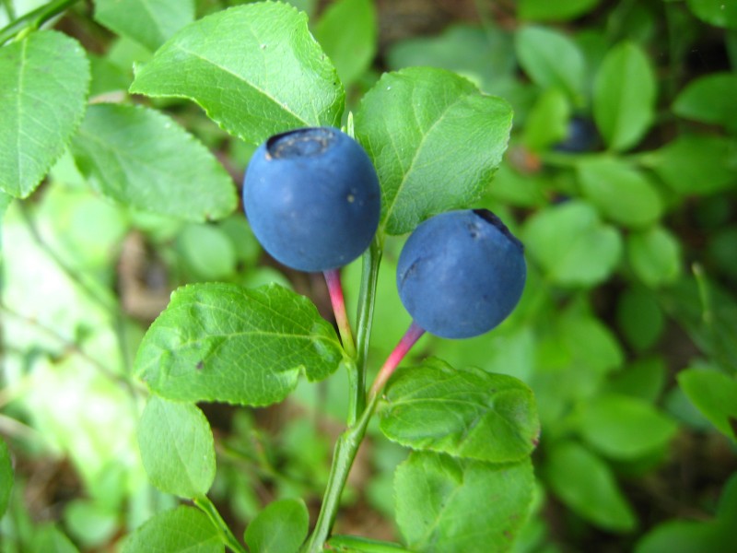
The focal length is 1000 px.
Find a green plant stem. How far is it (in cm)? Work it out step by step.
Position in the image: (365, 325)
Edge pixels: (350, 425), (376, 239)
Size in the image = √((376 - 350)² + (425 - 239)²) = 188 px
Actual size ≈ 1.3 cm
Distance = focal length · actual size / size in the image = 1000 · 1.3 / 188 = 6.9 cm
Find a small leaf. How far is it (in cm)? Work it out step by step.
Position in the image: (237, 345)
Edge pixels: (137, 354), (336, 337)
Size in the image = √((336 - 137)² + (354 - 337)²) = 200 px
Actual size ≈ 1.3 cm
Distance = focal length · actual size / size in the image = 1000 · 1.3 / 200 = 6.5 cm
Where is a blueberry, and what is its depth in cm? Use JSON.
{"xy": [311, 199], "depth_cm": 5.8}
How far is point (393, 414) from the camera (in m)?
0.07
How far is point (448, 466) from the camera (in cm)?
6.8
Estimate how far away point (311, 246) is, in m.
0.06
